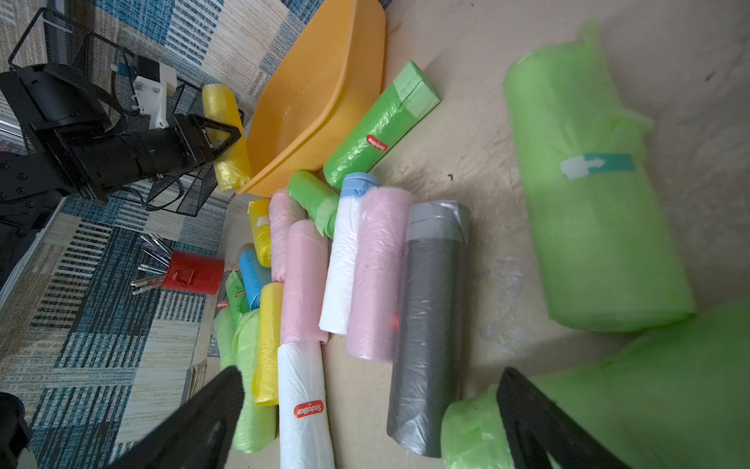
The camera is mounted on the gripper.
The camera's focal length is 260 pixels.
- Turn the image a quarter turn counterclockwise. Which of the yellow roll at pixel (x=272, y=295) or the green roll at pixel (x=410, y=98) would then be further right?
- the yellow roll
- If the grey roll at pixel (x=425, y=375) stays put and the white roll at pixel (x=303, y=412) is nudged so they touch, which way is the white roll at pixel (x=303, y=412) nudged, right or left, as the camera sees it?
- right
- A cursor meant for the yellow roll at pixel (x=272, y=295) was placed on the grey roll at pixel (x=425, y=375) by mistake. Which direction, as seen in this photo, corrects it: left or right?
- left
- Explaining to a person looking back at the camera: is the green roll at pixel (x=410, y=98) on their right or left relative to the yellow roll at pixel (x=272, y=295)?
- left
